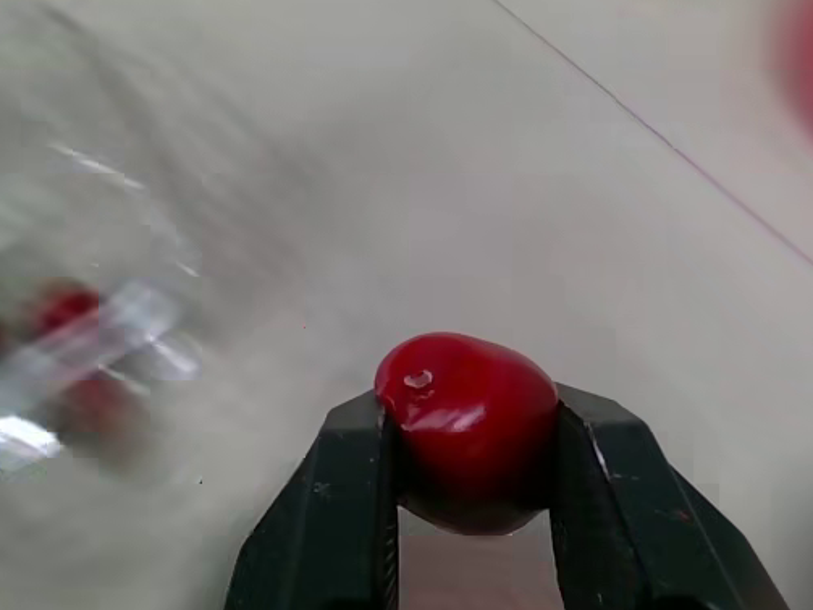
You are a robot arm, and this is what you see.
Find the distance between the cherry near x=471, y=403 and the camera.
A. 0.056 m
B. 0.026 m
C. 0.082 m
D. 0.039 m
C
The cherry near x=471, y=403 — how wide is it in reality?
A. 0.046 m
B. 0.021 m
B
